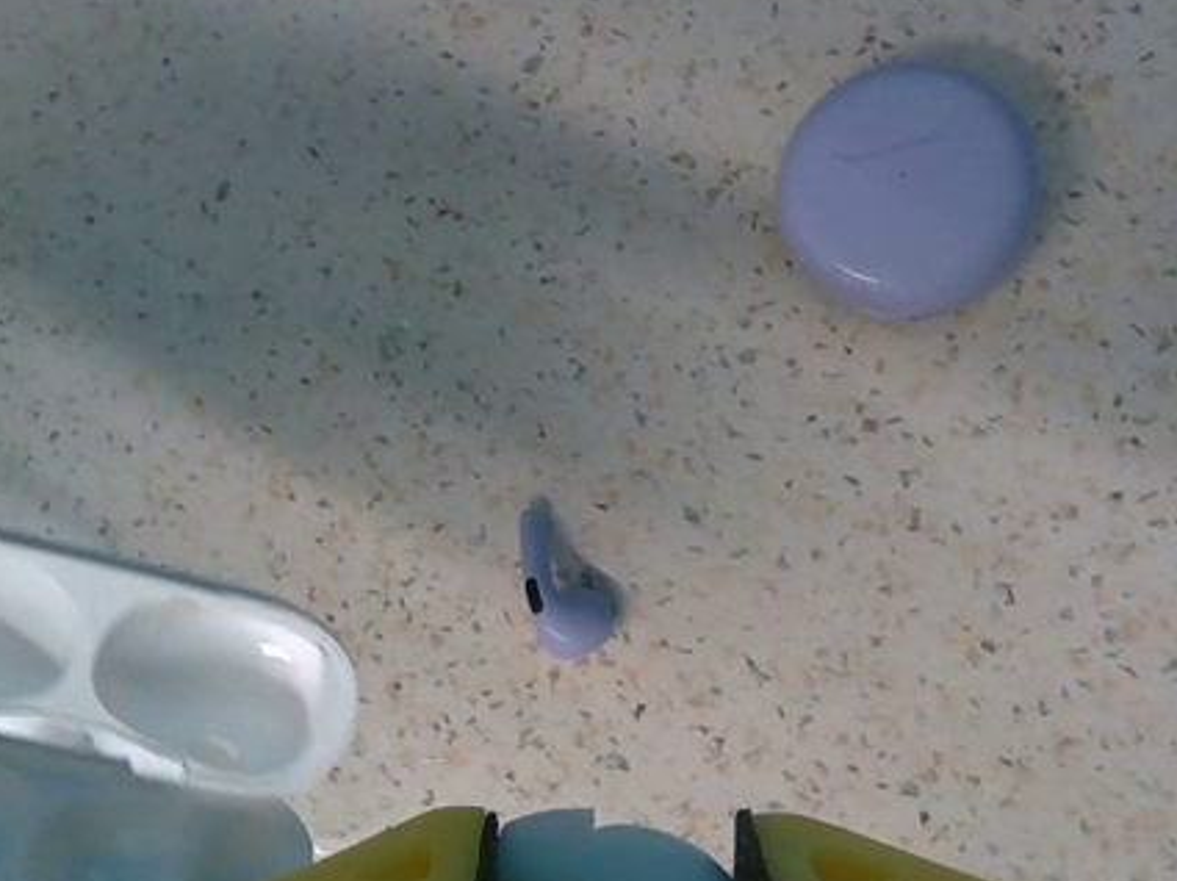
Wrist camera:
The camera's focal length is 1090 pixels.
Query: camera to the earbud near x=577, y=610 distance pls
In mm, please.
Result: 223
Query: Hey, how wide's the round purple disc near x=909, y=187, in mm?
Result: 47
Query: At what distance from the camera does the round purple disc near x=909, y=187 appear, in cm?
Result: 20.1
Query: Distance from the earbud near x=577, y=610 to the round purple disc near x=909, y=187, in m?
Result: 0.105
